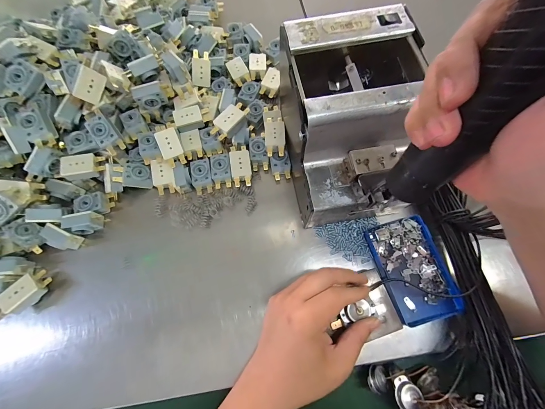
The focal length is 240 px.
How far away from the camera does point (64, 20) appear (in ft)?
1.266

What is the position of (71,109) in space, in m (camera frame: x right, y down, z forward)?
(-0.258, -0.122, 0.308)

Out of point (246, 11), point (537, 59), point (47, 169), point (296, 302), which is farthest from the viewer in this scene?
point (246, 11)

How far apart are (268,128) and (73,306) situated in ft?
1.059

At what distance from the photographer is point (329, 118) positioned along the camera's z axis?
20.0 cm

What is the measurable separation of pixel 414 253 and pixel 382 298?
77mm

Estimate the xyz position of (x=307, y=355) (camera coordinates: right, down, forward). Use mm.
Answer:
(29, 127, 202)

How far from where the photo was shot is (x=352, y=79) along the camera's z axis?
23.1 cm

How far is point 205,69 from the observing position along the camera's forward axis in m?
0.364

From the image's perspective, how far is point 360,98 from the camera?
0.201 metres

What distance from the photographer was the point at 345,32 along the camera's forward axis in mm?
227

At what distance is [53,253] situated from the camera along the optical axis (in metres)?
0.309

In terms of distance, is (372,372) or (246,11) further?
(246,11)

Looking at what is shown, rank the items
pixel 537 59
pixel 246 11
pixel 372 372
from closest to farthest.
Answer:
pixel 537 59, pixel 372 372, pixel 246 11

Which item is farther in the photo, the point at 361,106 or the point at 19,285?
the point at 19,285

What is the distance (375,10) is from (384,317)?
0.308m

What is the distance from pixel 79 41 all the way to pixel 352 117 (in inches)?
16.32

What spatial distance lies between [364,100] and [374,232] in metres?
0.166

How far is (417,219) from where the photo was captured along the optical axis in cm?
29.9

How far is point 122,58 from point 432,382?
0.571 metres

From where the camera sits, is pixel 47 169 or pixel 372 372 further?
pixel 47 169

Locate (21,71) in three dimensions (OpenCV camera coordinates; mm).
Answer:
(-302, -161, 290)

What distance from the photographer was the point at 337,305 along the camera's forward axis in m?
0.213
